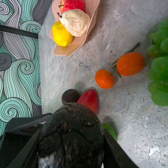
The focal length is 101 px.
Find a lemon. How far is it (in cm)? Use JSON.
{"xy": [61, 34], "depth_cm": 30.9}
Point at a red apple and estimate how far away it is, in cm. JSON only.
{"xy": [72, 1], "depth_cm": 28.2}
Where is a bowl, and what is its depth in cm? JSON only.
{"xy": [94, 11], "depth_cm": 20.1}
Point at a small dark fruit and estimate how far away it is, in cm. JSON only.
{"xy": [69, 95], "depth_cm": 30.1}
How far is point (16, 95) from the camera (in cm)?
67.8
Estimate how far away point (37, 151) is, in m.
0.078
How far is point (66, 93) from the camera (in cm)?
30.9
